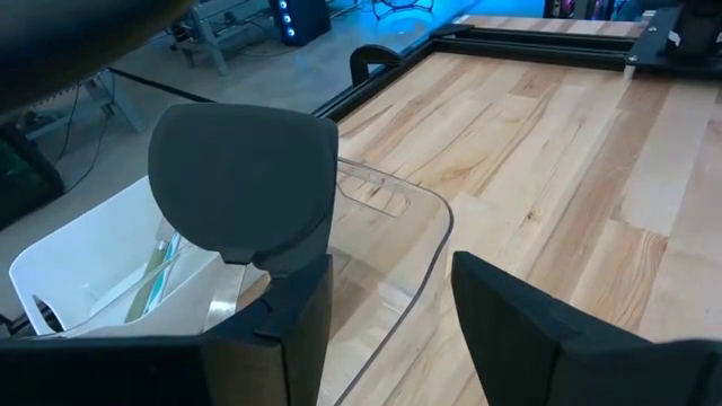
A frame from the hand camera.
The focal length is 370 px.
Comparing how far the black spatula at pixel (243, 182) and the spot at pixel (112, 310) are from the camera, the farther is the spot at pixel (112, 310).
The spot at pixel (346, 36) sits 134 inches from the camera.
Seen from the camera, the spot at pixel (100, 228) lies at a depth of 13 inches.
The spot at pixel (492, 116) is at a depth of 19 inches.
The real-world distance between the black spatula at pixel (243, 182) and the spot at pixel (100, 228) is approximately 7 inches.
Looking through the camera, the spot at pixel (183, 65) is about 143 inches away.
